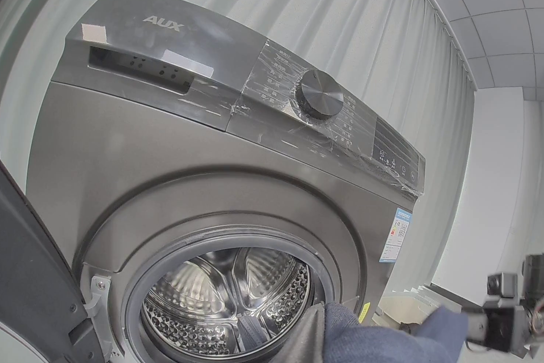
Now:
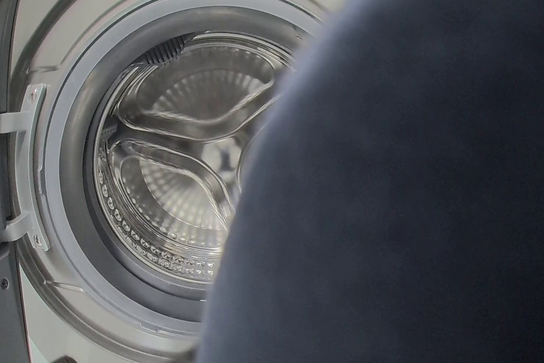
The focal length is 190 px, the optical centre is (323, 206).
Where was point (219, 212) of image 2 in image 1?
[216, 289]
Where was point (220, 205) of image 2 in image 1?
[218, 285]
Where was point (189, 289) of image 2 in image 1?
out of view
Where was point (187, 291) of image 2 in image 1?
out of view
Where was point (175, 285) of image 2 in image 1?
out of view
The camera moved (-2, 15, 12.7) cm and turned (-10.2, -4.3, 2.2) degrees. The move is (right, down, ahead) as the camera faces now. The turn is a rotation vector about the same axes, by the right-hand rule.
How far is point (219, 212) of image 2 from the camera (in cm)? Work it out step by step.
Same point in image 1: (216, 289)
Lens distortion: too large to triangulate
Depth by eye ≈ 40.1 cm
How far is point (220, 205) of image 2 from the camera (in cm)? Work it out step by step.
Same point in image 1: (218, 285)
Lens distortion: too large to triangulate
Depth by eye ≈ 39.5 cm
